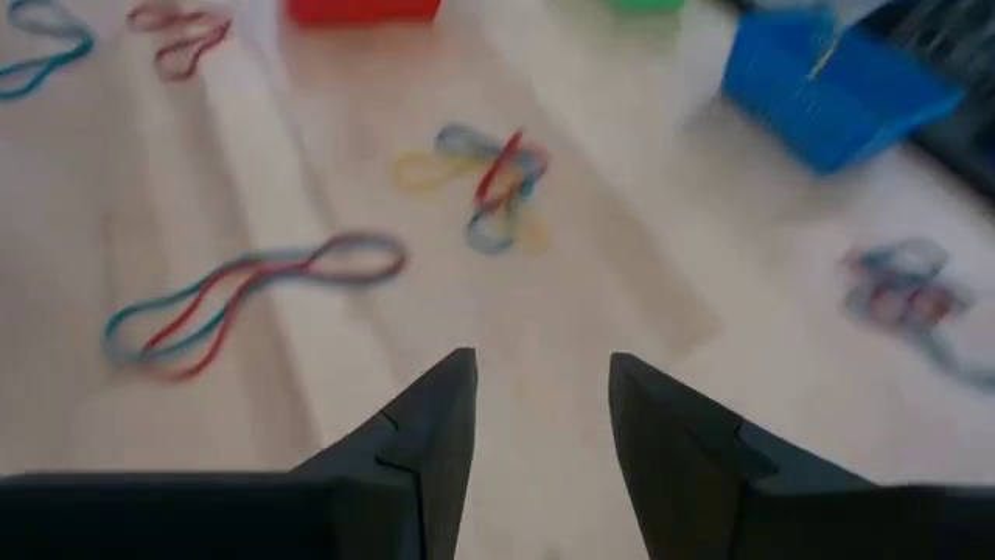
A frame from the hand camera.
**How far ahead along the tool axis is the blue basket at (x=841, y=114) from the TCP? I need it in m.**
0.291

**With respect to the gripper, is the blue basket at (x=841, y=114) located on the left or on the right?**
right

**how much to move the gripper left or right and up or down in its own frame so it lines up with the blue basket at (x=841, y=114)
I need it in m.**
right 0.239 and up 0.042

